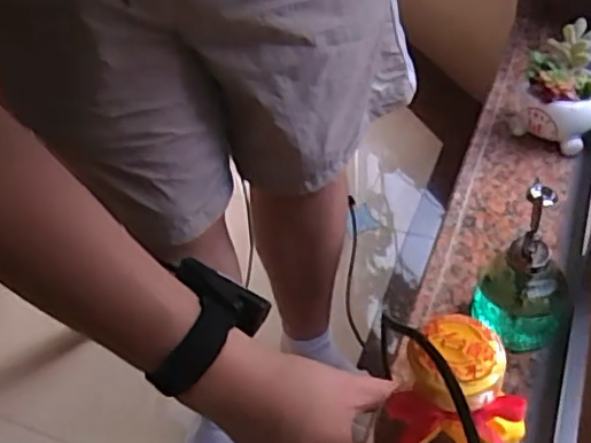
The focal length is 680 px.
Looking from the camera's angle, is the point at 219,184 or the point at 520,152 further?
the point at 520,152

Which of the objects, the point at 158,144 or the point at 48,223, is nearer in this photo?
the point at 48,223

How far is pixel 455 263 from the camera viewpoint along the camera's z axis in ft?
2.253

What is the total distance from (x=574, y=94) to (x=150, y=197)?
46.0 centimetres

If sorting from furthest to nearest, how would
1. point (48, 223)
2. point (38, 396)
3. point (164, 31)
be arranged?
point (38, 396)
point (164, 31)
point (48, 223)

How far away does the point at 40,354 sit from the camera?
1.130m

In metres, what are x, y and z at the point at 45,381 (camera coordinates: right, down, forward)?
(-0.415, 0.265, 1.114)

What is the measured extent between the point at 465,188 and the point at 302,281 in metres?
0.230

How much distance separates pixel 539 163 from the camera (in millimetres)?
773

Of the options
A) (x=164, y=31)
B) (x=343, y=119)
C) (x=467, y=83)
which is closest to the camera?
(x=164, y=31)

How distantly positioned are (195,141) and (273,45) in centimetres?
12.1

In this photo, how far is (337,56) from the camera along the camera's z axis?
0.617m

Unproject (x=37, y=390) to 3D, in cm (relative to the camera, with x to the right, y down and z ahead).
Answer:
(-42.7, 28.0, 111.0)

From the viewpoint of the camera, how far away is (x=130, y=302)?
409mm

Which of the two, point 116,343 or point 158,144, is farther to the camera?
point 158,144

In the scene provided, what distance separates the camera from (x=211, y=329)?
1.394 feet

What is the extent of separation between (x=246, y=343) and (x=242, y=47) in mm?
274

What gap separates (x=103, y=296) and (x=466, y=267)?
39.5 cm

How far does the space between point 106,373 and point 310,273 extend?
444mm

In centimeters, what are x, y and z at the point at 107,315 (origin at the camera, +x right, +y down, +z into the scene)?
(-11.4, 5.7, 40.9)

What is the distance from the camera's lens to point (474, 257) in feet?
2.253

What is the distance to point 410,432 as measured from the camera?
1.204ft

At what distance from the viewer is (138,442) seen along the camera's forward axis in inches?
40.35
